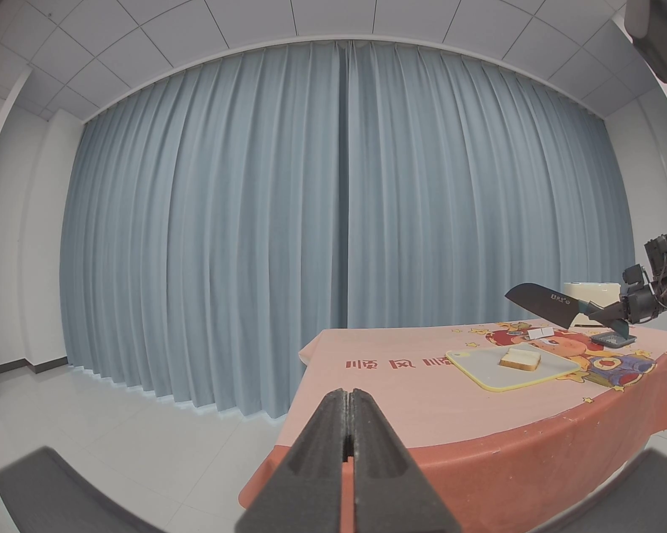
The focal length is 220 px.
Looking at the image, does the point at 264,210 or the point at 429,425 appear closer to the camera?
the point at 429,425

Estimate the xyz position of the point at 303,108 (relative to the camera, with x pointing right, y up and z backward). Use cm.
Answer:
(-20.0, 103.4, -126.5)

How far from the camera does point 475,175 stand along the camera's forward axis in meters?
1.207

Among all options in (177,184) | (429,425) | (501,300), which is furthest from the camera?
(177,184)

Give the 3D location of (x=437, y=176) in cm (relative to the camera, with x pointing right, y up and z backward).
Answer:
(64.4, 57.0, -124.4)

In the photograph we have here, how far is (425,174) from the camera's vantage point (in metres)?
1.248

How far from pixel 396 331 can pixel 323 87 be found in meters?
1.611

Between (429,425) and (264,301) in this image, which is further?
(264,301)

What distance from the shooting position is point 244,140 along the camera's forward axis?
1.258 metres

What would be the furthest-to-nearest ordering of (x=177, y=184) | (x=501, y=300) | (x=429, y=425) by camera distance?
(x=177, y=184) → (x=501, y=300) → (x=429, y=425)

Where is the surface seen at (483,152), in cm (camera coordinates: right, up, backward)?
(101.3, 79.9, -122.9)

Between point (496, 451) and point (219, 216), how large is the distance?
1516 mm

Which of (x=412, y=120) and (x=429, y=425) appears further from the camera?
(x=412, y=120)

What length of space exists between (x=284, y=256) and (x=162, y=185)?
108.0 cm

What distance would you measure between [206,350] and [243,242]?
2.381ft

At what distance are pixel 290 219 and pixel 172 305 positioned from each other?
97.3cm

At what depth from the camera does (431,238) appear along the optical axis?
4.021 feet

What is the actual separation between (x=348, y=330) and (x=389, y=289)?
0.554 metres

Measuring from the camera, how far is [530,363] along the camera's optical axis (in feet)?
0.994

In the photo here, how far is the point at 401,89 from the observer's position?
4.258ft

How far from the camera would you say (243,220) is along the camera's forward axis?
1250mm

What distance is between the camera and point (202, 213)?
127.5cm

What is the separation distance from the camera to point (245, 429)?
42.06 inches
